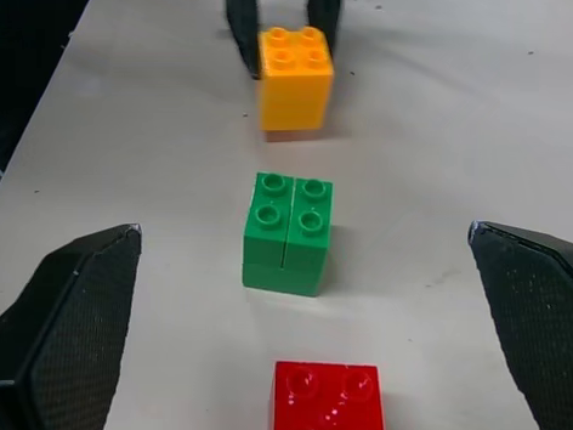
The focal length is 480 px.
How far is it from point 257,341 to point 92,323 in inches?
4.41

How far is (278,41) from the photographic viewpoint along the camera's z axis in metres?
0.22

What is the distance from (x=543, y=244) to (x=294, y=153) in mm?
164

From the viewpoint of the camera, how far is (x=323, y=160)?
23.6 centimetres

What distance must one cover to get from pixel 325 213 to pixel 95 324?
11.0cm

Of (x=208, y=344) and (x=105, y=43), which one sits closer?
(x=208, y=344)

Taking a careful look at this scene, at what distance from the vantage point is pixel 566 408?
0.246 ft

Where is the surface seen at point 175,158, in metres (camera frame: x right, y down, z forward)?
(-0.054, -0.027, 0.228)

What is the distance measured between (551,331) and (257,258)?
0.358ft

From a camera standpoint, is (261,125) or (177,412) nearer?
(177,412)

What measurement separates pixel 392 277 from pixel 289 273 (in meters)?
0.05

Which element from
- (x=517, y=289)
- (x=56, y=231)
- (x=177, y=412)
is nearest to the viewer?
(x=517, y=289)

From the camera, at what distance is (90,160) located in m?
0.23

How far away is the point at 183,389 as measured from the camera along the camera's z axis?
16.5cm

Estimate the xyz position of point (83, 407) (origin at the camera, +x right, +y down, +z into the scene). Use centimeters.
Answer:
(-3.0, 2.8, 7.0)

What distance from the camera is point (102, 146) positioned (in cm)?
23.1

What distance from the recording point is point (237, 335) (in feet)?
0.59

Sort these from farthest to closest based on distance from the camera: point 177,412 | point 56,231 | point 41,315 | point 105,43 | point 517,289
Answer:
point 105,43
point 56,231
point 177,412
point 517,289
point 41,315

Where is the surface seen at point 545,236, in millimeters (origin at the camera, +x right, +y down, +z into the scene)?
(46, 4, 88)

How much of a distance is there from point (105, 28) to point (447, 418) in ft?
0.93

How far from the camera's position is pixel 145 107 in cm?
25.0

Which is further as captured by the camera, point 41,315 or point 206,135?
point 206,135

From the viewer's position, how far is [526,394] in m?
0.09
